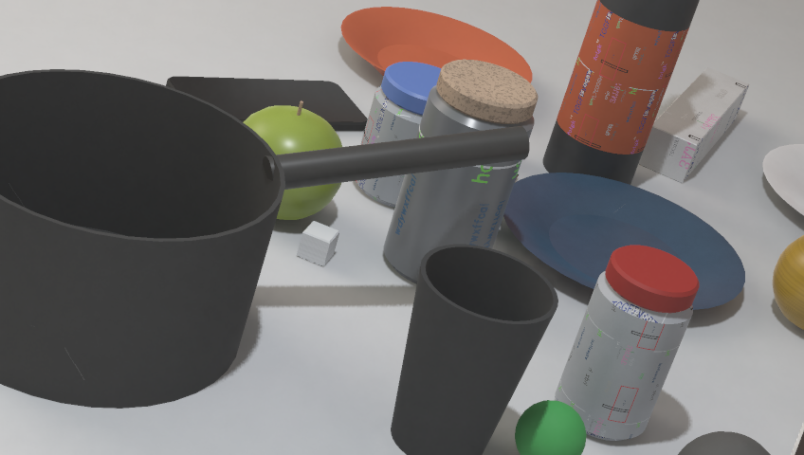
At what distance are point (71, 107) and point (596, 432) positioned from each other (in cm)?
38.9

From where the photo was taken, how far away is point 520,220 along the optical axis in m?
1.250

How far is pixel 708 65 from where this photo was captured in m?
1.688

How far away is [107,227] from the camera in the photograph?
3.607 ft

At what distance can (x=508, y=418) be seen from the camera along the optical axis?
1041 mm

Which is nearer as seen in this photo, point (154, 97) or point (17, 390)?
point (17, 390)

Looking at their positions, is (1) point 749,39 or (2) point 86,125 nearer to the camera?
(2) point 86,125

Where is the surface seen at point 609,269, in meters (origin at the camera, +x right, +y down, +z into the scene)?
(0.126, 0.026, 1.013)

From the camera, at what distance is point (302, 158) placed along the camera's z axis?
3.325ft

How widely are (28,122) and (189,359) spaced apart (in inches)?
7.87

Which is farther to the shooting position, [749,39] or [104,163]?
[749,39]

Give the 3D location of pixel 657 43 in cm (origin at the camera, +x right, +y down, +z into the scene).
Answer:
(19.9, -14.3, 129.0)

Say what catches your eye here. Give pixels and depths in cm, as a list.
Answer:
- jar (628, 341): 100.7 cm

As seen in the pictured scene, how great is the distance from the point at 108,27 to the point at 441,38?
317 millimetres

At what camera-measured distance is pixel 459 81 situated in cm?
109.7

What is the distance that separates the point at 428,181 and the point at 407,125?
10.0 cm

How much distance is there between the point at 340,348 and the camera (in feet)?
3.477

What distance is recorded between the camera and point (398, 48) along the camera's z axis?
150.2cm
